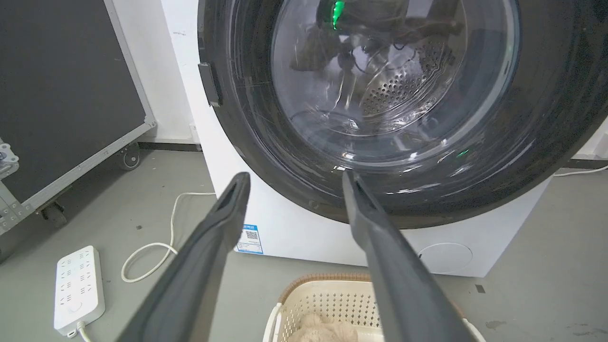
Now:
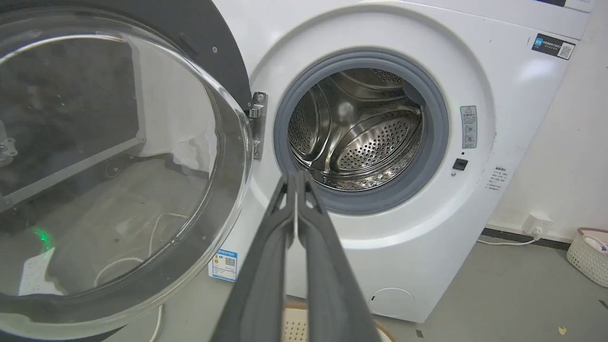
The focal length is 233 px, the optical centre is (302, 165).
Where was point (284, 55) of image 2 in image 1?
out of view
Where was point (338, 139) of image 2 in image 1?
[355, 79]
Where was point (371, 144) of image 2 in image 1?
[398, 77]
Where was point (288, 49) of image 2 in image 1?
out of view
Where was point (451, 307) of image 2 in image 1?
[517, 255]
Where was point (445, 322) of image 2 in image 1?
[511, 272]
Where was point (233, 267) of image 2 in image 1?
[257, 240]
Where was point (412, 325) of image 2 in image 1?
[470, 280]
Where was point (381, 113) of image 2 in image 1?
[404, 34]
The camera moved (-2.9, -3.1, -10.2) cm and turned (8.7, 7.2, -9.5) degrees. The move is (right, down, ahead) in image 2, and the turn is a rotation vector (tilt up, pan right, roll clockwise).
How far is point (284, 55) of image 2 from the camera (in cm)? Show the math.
Match in image 1: out of view, so can't triangulate
Depth ≈ 41.4 cm
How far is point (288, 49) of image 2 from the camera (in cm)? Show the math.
Match in image 1: out of view, so can't triangulate
Depth ≈ 41.0 cm
